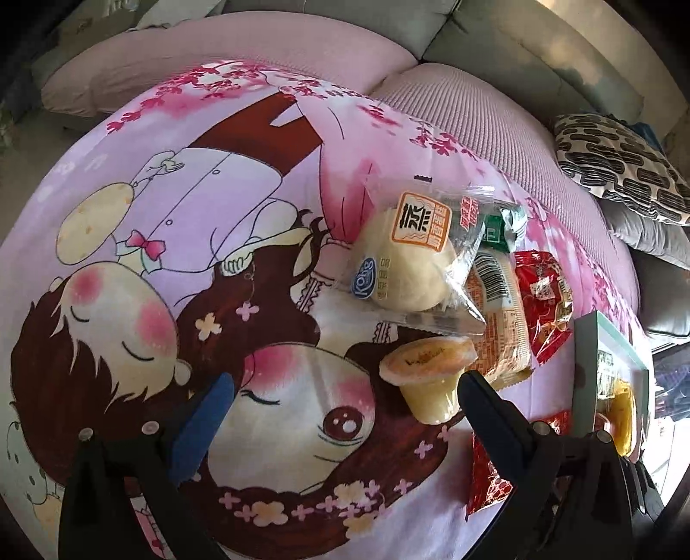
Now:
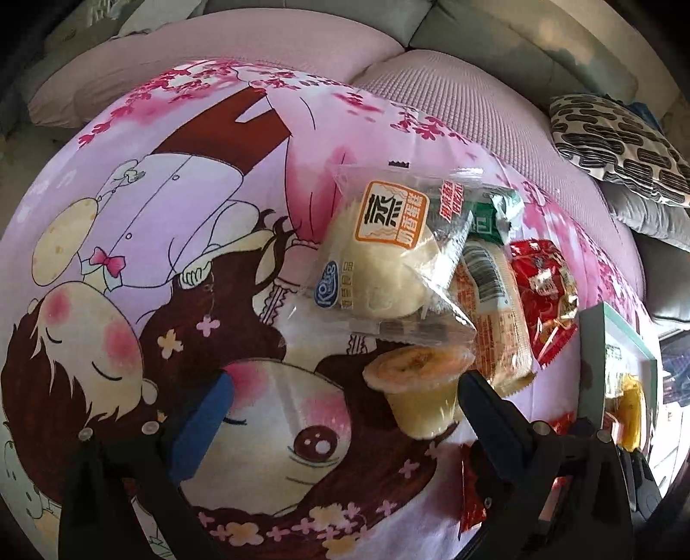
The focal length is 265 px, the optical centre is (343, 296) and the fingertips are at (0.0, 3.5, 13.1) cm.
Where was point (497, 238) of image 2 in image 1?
[504, 246]
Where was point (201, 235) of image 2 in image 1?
[243, 227]
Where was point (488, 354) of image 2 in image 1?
[492, 346]
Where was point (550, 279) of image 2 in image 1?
[548, 285]
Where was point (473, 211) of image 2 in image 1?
[485, 223]
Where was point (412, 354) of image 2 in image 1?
[425, 348]
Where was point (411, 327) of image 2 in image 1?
[429, 320]
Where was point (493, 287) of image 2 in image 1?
[499, 289]
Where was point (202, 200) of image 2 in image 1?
[242, 195]
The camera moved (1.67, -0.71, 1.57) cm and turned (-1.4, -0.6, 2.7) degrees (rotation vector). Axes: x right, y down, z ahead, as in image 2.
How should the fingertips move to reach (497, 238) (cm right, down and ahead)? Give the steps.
In image 1: (504, 246)
Lens distortion: too large to triangulate
Depth ≈ 12.6 cm
Right of the camera ≈ 8.4 cm
Down from the camera ≈ -3.2 cm
Offset = (right, down, depth) - fingertips = (8.4, -3.2, 12.6) - (0.0, 3.5, 13.1) = (8.4, -6.7, -0.5) cm
If I closed now, would that point be between the fingertips? no
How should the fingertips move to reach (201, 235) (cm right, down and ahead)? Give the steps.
In image 1: (243, 227)
Lens distortion: too large to triangulate
Depth ≈ 11.8 cm
Right of the camera ≈ -7.2 cm
Down from the camera ≈ -3.1 cm
Offset = (right, down, depth) - fingertips = (-7.2, -3.1, 11.8) - (0.0, 3.5, 13.1) = (-7.2, -6.6, -1.3) cm
If I closed now, would that point be between the fingertips? no
